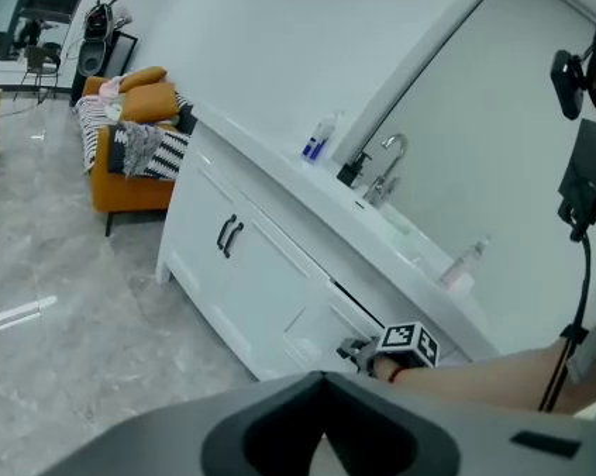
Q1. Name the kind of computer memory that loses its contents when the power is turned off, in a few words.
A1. Volatile memory, such as RAM

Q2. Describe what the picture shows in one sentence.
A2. A tilted view of a room shows a white cabinet with a sink and faucet beneath a large mirror, an orange sofa on a shiny grey floor, and an arm with a patterned cube reaching towards the cabinet.

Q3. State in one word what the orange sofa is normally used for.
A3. Sitting

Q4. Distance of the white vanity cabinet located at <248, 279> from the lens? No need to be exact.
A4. 23 in.

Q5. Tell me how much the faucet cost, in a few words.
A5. Can't tell from the photo.

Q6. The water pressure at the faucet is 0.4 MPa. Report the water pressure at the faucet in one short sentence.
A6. The water pressure at the faucet is 0.4 MPa.

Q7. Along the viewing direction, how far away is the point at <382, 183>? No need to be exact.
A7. Roughly 29 in.

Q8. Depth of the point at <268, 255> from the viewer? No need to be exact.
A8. Its depth is about 21 in.

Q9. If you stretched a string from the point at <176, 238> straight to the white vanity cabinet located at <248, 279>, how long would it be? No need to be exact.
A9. About 16 in apart.

